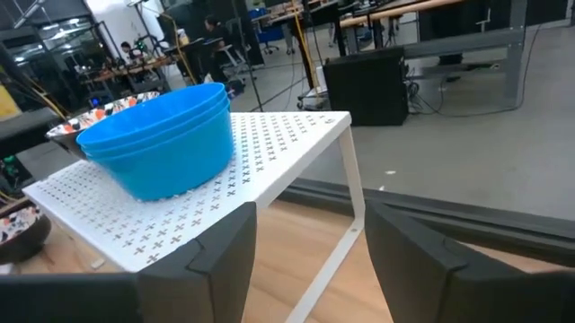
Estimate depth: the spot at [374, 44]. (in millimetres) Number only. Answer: 3206
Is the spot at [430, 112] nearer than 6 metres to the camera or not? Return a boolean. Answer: true
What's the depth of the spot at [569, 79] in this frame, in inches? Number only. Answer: 92.8
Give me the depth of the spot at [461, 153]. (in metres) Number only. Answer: 1.897
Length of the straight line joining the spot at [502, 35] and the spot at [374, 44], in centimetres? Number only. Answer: 138.9
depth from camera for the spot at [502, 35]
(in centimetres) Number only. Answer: 199.3
